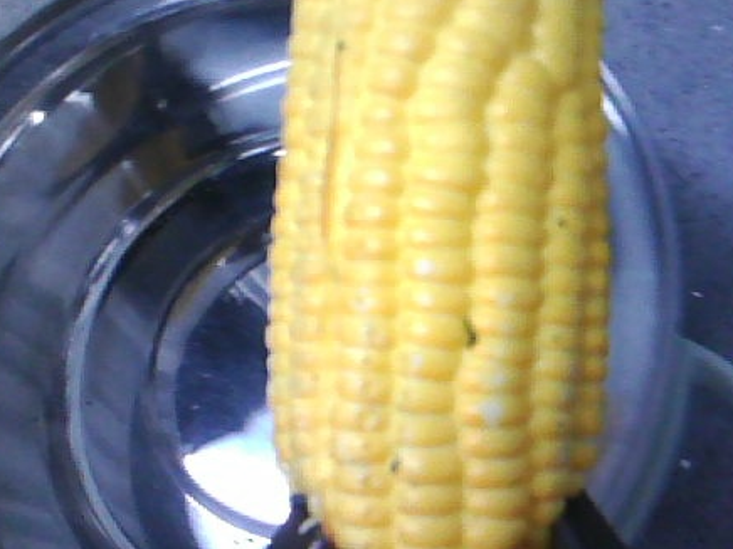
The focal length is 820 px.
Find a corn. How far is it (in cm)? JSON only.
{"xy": [436, 336], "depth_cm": 8.9}
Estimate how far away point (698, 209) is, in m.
0.357
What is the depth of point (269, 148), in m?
0.318
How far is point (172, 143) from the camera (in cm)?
30.5
